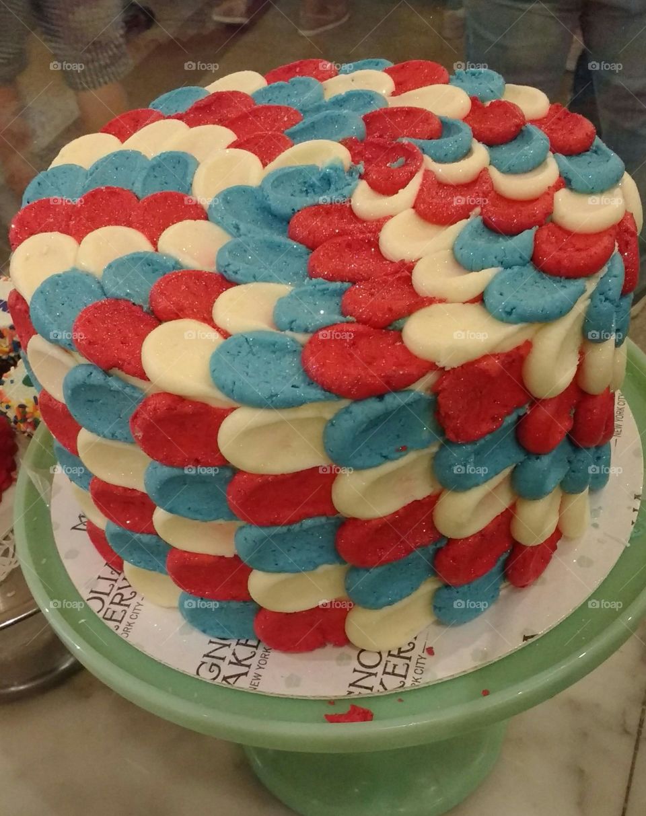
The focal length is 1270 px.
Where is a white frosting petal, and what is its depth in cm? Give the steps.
Pixel: (461, 333)
Edges: (402, 334), (534, 331)
Apparent size = √((534 − 402)² + (334 − 331)²) = 132 px
Physical size ≈ 4.7 cm
Distance = focal length × physical size ÷ apparent size = 1270 × 4.7 ÷ 132 = 45.2 cm
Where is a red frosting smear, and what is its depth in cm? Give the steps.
Pixel: (360, 360)
Edges: (303, 354), (434, 367)
Apparent size = √((434 − 303)² + (367 − 354)²) = 132 px
Physical size ≈ 4.6 cm
Distance = focal length × physical size ÷ apparent size = 1270 × 4.6 ÷ 132 = 44.3 cm
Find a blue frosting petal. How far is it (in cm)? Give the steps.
Pixel: (263, 371)
Edges: (212, 354), (336, 397)
Apparent size = √((336 − 212)² + (397 − 354)²) = 131 px
Physical size ≈ 4.6 cm
Distance = focal length × physical size ÷ apparent size = 1270 × 4.6 ÷ 131 = 44.6 cm
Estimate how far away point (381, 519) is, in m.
0.469
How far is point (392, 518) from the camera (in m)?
0.472
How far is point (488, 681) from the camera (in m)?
0.501
